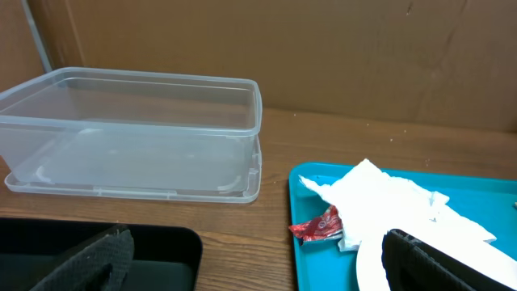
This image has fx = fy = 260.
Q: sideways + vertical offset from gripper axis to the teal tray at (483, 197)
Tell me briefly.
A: Move the gripper 0.333 metres right and 0.167 metres down.
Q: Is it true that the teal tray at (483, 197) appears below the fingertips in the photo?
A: No.
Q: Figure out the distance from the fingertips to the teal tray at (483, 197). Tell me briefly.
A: The fingertips are 0.446 metres from the teal tray at (483, 197).
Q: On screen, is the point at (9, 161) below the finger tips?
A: No.
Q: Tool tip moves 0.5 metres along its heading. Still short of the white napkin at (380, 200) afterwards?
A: no
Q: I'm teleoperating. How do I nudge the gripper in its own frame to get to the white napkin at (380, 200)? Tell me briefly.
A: Go 0.153 metres right, 0.137 metres down and 0.199 metres forward.
